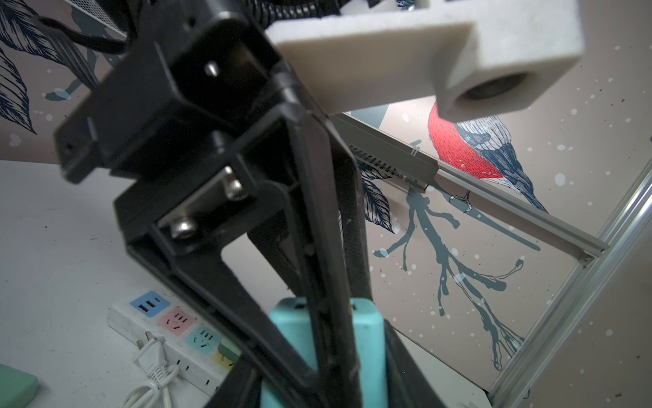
Of the long white strip at (168, 322) and the spot at (339, 381), the one sitting further away is the long white strip at (168, 322).
Of the spot at (553, 171) and the spot at (385, 351), the one sitting further away is the spot at (553, 171).
Of the spot at (543, 357) and the spot at (294, 328), the one sitting further away is the spot at (543, 357).
The spot at (164, 204) lies at roughly 6 centimeters from the camera.
Taking depth into account, the long white strip at (168, 322) and the spot at (164, 204) are 32 centimeters apart.
